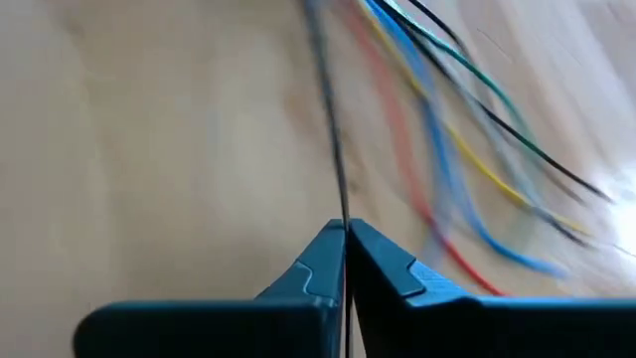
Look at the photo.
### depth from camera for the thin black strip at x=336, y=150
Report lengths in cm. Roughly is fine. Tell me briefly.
About 13cm from the camera.

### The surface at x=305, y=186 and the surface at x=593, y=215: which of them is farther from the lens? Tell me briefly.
The surface at x=593, y=215, by depth.

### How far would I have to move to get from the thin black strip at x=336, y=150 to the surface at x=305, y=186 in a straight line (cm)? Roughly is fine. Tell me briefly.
About 2cm apart.

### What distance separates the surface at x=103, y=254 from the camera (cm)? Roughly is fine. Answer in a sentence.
The camera is 10cm from the surface at x=103, y=254.

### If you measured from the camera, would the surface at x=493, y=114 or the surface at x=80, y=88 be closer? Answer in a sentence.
I'd say the surface at x=80, y=88.

